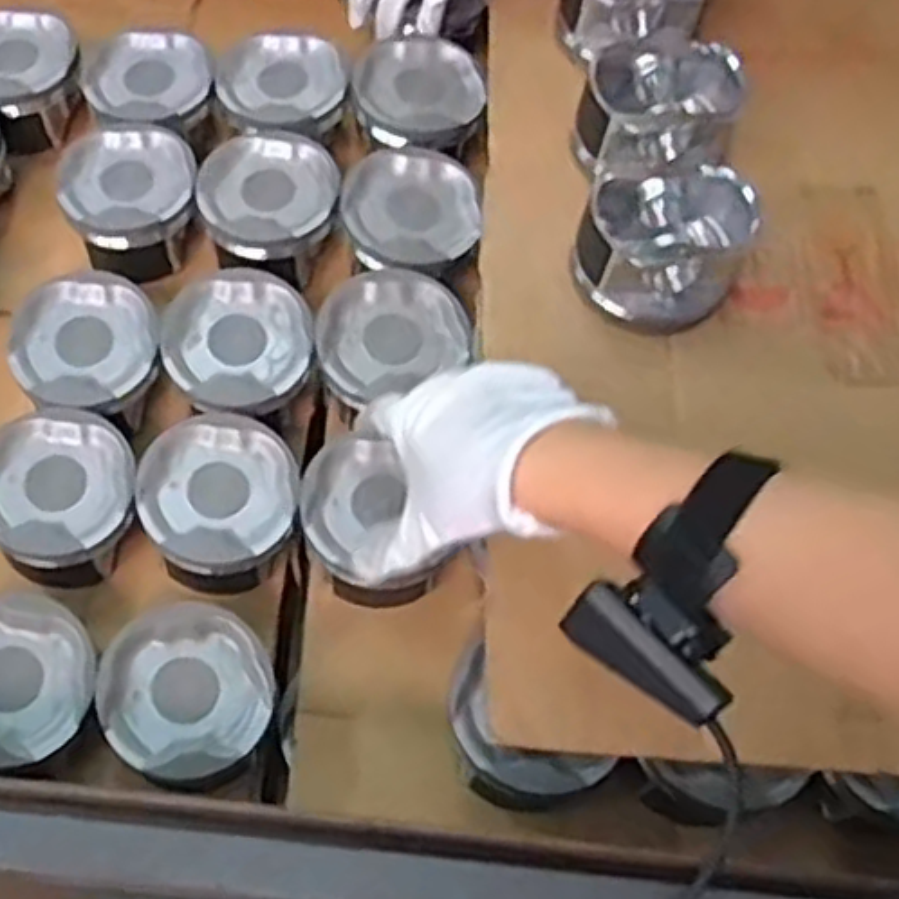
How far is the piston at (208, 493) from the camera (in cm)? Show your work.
Edges: (217, 415), (217, 594)
True size ≈ 10.5 cm
Size in pixels = 594 - 415 = 179 px
Focal length ≈ 1040 px
Distance from the camera = focal length · true size / size in pixels = 1040 · 10.5 / 179 = 61.0 cm
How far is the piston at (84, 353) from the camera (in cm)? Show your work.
Edges: (128, 282), (129, 436)
True size ≈ 9.6 cm
Size in pixels = √((129 - 128)² + (436 - 282)²) = 154 px
Distance from the camera = focal length · true size / size in pixels = 1040 · 9.6 / 154 = 64.8 cm
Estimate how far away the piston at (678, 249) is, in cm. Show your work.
Edges: (573, 249), (753, 249)
True size ≈ 10.5 cm
Size in pixels = 753 - 573 = 180 px
Distance from the camera = focal length · true size / size in pixels = 1040 · 10.5 / 180 = 60.7 cm
